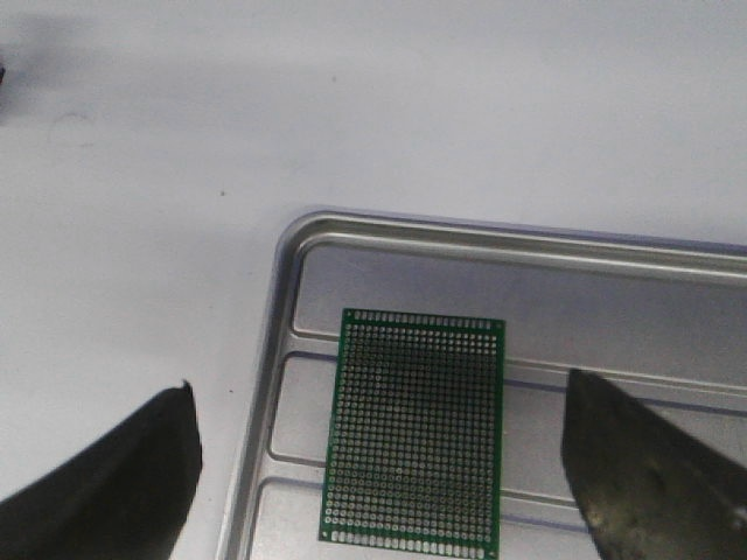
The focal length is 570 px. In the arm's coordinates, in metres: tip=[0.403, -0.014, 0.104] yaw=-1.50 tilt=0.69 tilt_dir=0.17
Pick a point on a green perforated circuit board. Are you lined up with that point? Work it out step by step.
Green perforated circuit board: pixel (413, 449)
Where the gripper would land if lowered straight down: (404, 440)
Offset right in the picture: about 0.003 m
Offset up in the picture: about -0.003 m
Picture right, in the arm's axes = (cos(yaw), sin(yaw)) = (cos(-1.50), sin(-1.50)) = (0.071, -0.997)
Picture up, in the arm's axes = (-sin(yaw), cos(yaw)) = (0.997, 0.071)
Move = offset right * picture right + offset up * picture up = 0.003 * (0.071, -0.997) + (-0.003) * (0.997, 0.071) = (-0.003, -0.003) m
Target = tip + move = (0.403, -0.014) + (-0.003, -0.003) = (0.400, -0.017) m
Distance to move = sqrt((-0.003)^2 + (-0.003)^2) = 0.004 m
Lined up (within 0.02 m)? 0.004 < 0.02, so yes
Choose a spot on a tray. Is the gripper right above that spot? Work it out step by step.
Tray: pixel (644, 312)
Where the gripper would land if lowered straight down: (404, 440)
Offset right in the picture: about 0.088 m
Offset up in the picture: about 0.044 m
Picture right, in the arm's axes = (cos(yaw), sin(yaw)) = (cos(-1.50), sin(-1.50)) = (0.071, -0.997)
Picture up, in the arm's axes = (-sin(yaw), cos(yaw)) = (0.997, 0.071)
Move = offset right * picture right + offset up * picture up = 0.088 * (0.071, -0.997) + 0.044 * (0.997, 0.071) = (0.050, -0.085) m
Target = tip + move = (0.403, -0.014) + (0.050, -0.085) = (0.453, -0.099) m
Distance to move = sqrt(0.050^2 + (-0.085)^2) = 0.099 m
Lined up (within 0.02 m)? 0.099 >= 0.02, so no
